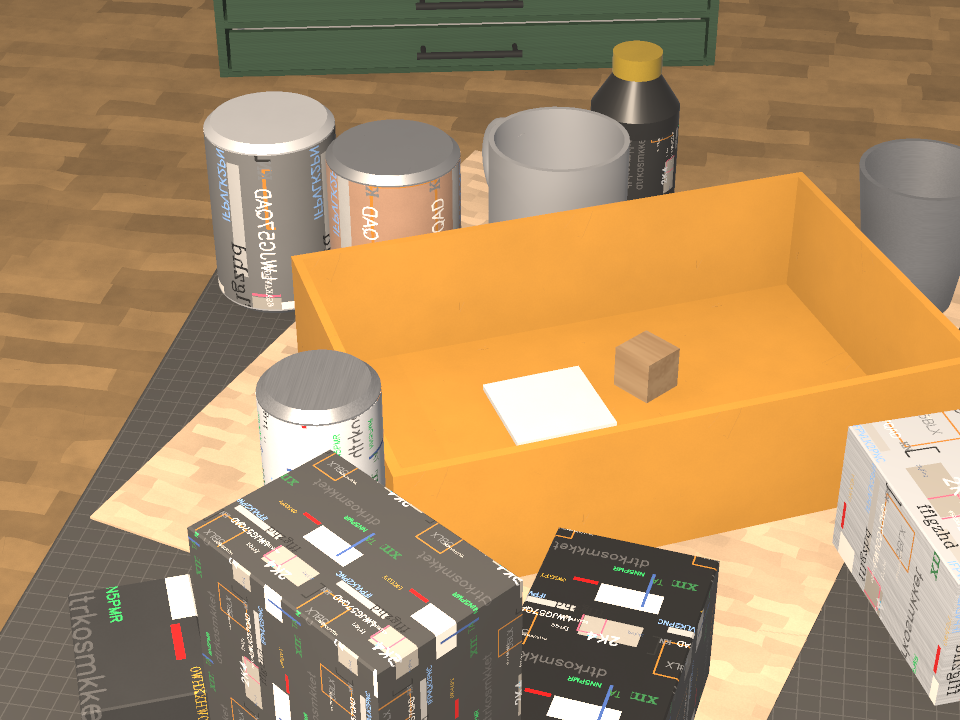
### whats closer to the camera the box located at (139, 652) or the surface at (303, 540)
the surface at (303, 540)

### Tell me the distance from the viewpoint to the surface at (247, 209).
100.6 centimetres

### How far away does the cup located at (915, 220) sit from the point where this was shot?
99.4 centimetres

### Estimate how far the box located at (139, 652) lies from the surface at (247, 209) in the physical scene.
32.2 centimetres

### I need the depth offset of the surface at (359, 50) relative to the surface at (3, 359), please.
60.8 centimetres

